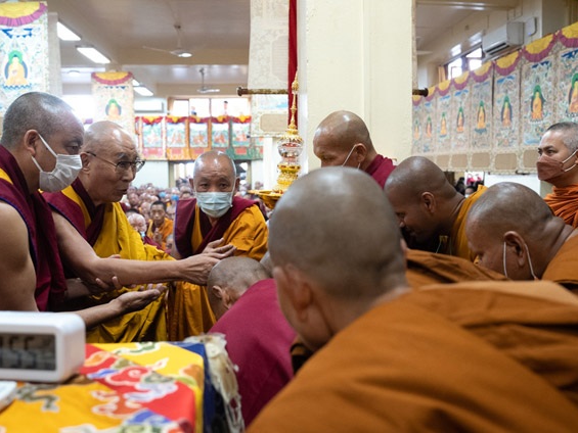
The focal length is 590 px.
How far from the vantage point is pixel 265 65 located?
4518 mm

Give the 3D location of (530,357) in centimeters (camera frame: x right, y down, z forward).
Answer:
(42, 25, 101)

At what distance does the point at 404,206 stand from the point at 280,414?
76.6 inches

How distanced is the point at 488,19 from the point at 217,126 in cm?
955

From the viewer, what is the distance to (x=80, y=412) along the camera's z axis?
0.96m

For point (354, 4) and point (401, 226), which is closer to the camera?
point (401, 226)

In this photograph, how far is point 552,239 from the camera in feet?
6.69

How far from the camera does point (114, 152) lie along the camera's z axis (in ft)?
9.73

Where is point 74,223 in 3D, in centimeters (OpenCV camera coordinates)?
(-99, 3, 279)

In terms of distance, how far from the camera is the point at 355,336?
0.97 m

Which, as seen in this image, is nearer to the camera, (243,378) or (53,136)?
(243,378)

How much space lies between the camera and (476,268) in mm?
1775

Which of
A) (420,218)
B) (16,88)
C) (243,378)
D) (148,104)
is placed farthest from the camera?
(148,104)

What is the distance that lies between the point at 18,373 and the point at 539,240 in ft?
5.46

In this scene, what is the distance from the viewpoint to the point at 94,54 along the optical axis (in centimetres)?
1213

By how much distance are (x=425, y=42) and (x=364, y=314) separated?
12719 millimetres

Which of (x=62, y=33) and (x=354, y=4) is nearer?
(x=354, y=4)

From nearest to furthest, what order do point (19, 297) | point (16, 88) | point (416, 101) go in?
point (19, 297) < point (16, 88) < point (416, 101)

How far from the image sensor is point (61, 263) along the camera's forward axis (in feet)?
8.61

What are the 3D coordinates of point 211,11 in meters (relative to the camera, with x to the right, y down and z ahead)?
(-1.38, -3.65, 10.62)

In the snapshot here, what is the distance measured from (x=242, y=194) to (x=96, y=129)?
8089 millimetres

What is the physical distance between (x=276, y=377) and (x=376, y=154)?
1898 mm

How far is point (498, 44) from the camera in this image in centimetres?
889
